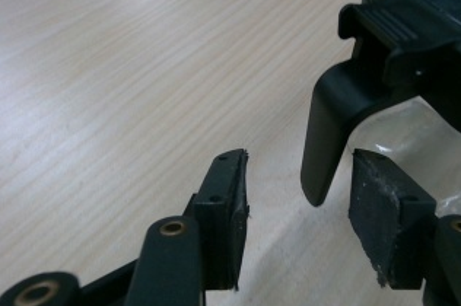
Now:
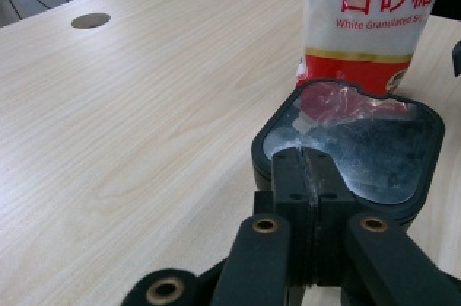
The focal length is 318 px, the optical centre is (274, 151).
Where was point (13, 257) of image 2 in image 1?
hidden
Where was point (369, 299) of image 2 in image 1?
on the gripper
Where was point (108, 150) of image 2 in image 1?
[251, 111]
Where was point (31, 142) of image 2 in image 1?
[145, 97]
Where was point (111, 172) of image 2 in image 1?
[264, 142]
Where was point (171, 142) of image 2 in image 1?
hidden
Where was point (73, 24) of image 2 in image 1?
out of view
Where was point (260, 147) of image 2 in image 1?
moved
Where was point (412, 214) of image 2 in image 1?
on the gripper
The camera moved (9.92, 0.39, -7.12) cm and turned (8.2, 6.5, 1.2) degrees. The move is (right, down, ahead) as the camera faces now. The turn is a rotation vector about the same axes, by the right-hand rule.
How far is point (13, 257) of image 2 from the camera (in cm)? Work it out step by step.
Same point in image 1: hidden, so can't triangulate
Depth by eye ≈ 19.5 cm
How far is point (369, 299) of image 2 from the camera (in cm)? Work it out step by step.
Same point in image 1: it moves with the camera, so can't triangulate
Depth by eye ≈ 6.7 cm
